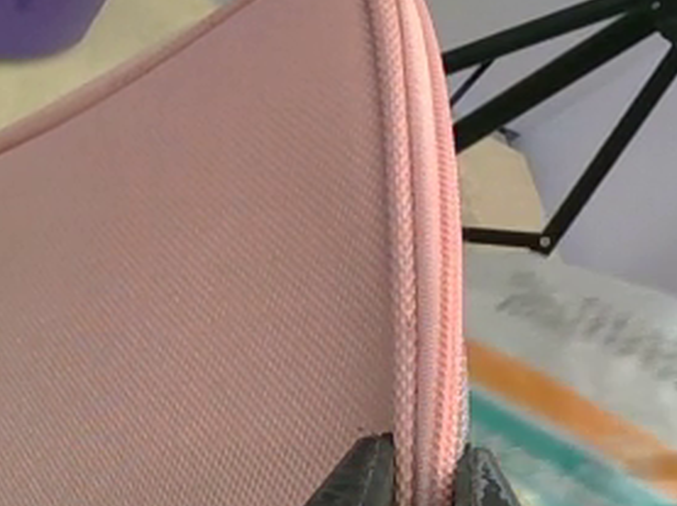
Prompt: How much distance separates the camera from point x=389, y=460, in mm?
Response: approx. 131 mm

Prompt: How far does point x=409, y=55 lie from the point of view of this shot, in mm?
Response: approx. 172 mm

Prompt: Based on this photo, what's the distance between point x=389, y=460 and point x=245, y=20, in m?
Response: approx. 0.113 m

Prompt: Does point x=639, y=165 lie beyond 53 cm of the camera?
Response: yep

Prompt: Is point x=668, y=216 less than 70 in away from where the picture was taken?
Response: yep

